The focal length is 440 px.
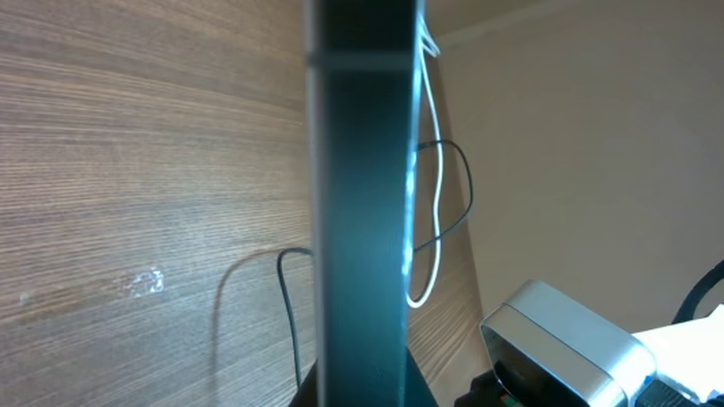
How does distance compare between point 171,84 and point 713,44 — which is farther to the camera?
point 713,44

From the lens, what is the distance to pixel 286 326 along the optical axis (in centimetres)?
42.3

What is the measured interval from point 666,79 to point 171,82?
0.80 m

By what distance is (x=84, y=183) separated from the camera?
0.934ft

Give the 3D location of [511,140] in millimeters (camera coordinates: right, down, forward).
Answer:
(303, -127, 887)

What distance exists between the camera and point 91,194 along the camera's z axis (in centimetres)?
28.7

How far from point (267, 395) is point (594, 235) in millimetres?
687

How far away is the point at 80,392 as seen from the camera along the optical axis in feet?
0.85

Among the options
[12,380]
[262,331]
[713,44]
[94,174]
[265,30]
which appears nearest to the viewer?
[12,380]

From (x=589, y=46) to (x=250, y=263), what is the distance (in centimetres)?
74.9

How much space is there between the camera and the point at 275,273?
1.387 ft

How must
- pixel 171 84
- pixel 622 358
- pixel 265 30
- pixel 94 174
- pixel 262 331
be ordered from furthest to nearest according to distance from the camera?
pixel 265 30 → pixel 262 331 → pixel 171 84 → pixel 94 174 → pixel 622 358

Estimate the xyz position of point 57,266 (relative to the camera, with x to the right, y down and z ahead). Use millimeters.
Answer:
(-182, 38, 263)

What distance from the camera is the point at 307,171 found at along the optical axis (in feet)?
1.62

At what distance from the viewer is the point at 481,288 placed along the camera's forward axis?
93.4 cm

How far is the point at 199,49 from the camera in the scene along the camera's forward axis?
388mm

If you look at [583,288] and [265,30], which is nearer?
[265,30]

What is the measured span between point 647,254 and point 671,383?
0.81 meters

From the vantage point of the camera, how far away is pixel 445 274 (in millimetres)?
801

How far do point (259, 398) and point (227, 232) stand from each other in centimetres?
14.6

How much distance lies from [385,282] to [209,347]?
332 millimetres

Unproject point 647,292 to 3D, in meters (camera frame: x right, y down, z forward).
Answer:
(0.517, 0.161, 0.780)

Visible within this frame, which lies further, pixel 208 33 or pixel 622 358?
pixel 208 33
